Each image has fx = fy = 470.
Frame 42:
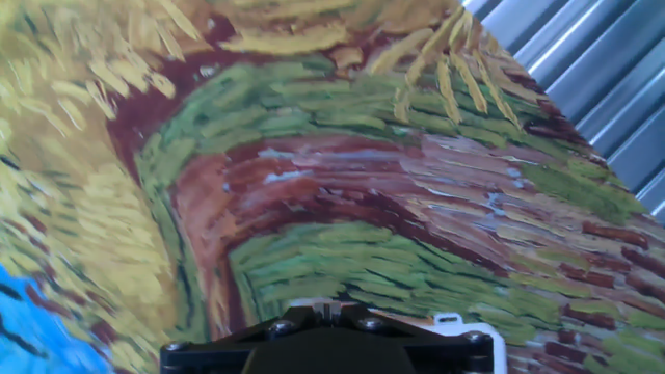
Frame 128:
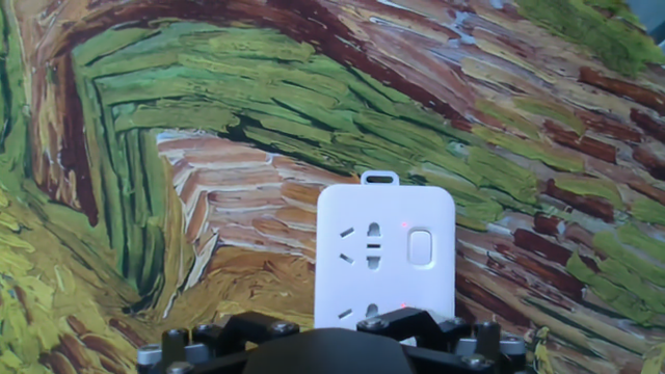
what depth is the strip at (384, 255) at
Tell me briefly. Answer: About 247 mm.
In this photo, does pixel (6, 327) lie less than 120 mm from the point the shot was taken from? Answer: no
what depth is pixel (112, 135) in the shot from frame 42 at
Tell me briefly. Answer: It's about 402 mm away.
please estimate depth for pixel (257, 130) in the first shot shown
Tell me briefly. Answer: About 400 mm.
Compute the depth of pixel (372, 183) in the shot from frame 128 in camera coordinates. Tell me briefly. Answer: Looks like 275 mm.
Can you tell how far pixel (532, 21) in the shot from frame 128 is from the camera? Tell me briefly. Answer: Pixel (532, 21) in the shot from frame 128 sits about 285 mm away.
